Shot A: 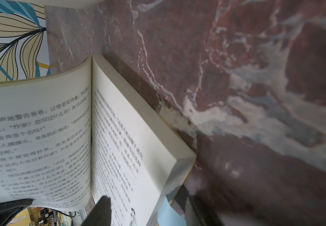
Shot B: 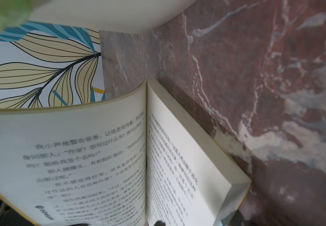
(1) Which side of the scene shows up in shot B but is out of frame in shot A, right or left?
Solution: left
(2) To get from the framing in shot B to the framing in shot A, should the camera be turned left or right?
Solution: right
